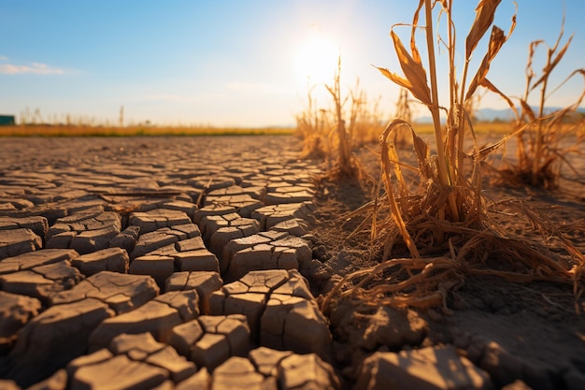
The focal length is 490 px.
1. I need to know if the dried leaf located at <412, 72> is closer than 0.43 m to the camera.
no
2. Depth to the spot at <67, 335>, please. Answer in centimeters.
Maybe 58.7 cm.
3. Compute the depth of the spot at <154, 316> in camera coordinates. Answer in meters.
Roughly 0.607 m.
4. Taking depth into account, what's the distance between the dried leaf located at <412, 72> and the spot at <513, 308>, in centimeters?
Looks like 35.4 cm.
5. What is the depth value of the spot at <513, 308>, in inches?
Roughly 24.7 in from the viewpoint.
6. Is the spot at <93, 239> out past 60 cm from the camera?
yes
